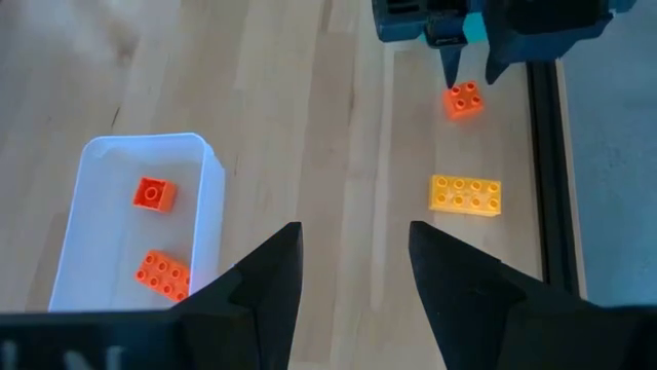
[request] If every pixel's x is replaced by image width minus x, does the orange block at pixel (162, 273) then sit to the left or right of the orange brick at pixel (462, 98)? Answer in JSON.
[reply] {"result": "right"}
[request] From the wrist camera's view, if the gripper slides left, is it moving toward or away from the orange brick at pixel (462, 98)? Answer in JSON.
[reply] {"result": "away from"}
